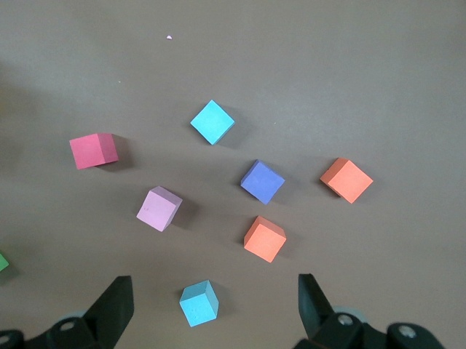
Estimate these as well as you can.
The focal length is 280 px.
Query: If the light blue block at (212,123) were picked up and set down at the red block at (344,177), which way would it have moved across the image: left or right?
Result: right
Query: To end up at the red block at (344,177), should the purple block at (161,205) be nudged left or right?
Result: right
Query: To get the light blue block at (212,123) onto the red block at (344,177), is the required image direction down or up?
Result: down
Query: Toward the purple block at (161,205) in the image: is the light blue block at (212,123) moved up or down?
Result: down
